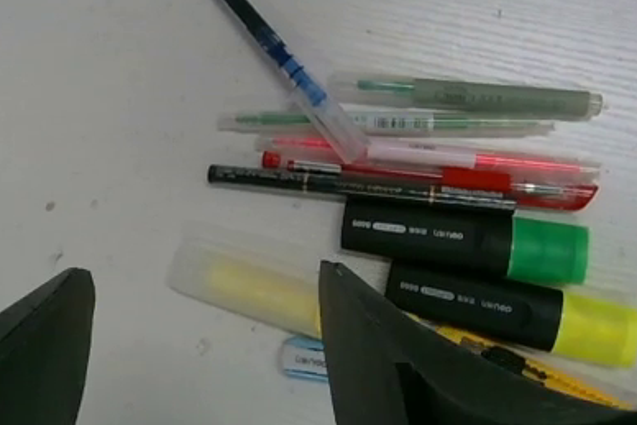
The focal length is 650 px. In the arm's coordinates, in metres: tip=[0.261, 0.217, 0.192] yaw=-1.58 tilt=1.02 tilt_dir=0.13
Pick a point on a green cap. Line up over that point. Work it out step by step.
Green cap: at (547, 251)
Going straight down, the gripper lands at: (293, 277)
Offset right in the picture ~ 0.111 m
Offset up in the picture ~ 0.010 m
Picture right, in the arm's axes = (cos(yaw), sin(yaw)) = (cos(-1.58), sin(-1.58)) = (-0.009, -1.000)
Picture up, in the arm's axes = (-sin(yaw), cos(yaw)) = (1.000, -0.009)
Move = offset right * picture right + offset up * picture up = 0.111 * (-0.009, -1.000) + 0.010 * (1.000, -0.009) = (0.009, -0.111) m
Goal = tip + move = (0.261, 0.217) + (0.009, -0.111) = (0.270, 0.106) m
Distance to move = sqrt(0.009**2 + (-0.111)**2) = 0.111 m
Lined up before moving (within 0.02 m)? 0.111 >= 0.02, so no
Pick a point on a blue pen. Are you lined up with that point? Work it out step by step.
Blue pen: at (320, 109)
Going straight down, the gripper lands at: (293, 277)
Offset right in the picture ~ 0.016 m
Offset up in the picture ~ 0.077 m
Picture right, in the arm's axes = (cos(yaw), sin(yaw)) = (cos(-1.58), sin(-1.58)) = (-0.009, -1.000)
Picture up, in the arm's axes = (-sin(yaw), cos(yaw)) = (1.000, -0.009)
Move = offset right * picture right + offset up * picture up = 0.016 * (-0.009, -1.000) + 0.077 * (1.000, -0.009) = (0.077, -0.017) m
Goal = tip + move = (0.261, 0.217) + (0.077, -0.017) = (0.338, 0.200) m
Distance to move = sqrt(0.077**2 + (-0.017)**2) = 0.079 m
Lined up (within 0.02 m)? 0.079 >= 0.02, so no
